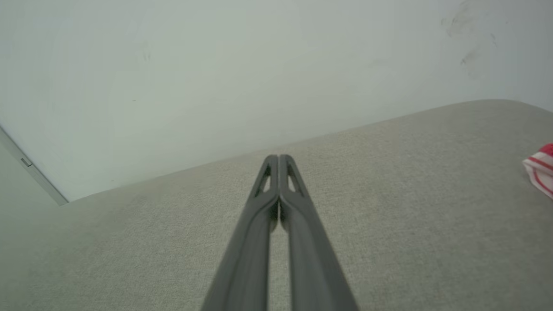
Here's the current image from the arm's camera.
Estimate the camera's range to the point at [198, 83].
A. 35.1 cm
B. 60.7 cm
B.
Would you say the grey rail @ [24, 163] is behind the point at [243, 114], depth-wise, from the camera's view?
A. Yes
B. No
A.
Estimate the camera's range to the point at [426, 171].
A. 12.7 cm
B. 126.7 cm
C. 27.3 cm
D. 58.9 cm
C.
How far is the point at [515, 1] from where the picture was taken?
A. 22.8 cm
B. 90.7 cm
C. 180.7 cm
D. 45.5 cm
D.
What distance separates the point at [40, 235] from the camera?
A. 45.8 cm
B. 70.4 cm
A.
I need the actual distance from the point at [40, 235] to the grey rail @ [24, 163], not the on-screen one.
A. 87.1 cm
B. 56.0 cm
B.
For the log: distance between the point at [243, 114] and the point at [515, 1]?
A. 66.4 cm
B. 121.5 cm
A.
